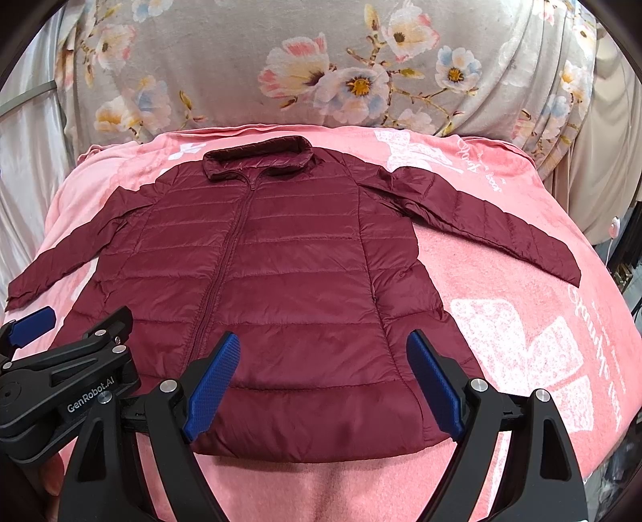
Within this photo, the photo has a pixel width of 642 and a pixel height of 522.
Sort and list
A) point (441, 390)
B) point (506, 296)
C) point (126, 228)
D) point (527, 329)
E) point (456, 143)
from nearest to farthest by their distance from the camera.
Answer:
1. point (441, 390)
2. point (527, 329)
3. point (506, 296)
4. point (126, 228)
5. point (456, 143)

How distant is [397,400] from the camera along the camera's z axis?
0.171 m

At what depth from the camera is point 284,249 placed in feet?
1.004

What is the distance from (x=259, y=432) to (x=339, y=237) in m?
0.248

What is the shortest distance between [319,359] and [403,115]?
0.739 metres

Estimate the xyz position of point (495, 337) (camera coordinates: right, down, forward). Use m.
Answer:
(0.203, 0.080, 0.232)

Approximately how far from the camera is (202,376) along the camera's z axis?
78 millimetres

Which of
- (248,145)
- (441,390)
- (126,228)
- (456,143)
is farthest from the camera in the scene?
(456,143)

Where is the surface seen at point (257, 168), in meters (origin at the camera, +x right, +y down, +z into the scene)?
(-0.136, -0.211, 0.476)

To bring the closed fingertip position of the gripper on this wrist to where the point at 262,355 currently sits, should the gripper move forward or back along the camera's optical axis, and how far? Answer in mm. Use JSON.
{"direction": "forward", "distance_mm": 70}

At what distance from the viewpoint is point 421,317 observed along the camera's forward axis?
23.3 centimetres

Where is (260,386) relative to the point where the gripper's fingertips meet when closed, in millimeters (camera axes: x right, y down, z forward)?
(-51, 57, 50)

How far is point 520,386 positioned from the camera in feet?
0.615

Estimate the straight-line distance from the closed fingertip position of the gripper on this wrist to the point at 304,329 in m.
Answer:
0.097

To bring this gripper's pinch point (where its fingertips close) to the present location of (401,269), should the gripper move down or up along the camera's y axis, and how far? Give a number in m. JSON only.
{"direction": "up", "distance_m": 0.037}

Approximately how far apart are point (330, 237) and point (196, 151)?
50.6cm

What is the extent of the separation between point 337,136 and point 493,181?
1.439 ft

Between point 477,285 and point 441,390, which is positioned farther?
point 477,285

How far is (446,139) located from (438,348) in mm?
704

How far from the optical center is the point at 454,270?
1.001ft

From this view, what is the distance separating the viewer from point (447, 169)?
516 millimetres

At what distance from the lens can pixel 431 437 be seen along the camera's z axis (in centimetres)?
14.8

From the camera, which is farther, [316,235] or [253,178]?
[253,178]

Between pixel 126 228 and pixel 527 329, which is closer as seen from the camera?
pixel 527 329

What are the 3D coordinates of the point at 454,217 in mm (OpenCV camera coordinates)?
(218, -86, 364)

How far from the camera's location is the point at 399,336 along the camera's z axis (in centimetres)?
22.2

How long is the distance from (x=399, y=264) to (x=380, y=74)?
0.569 m
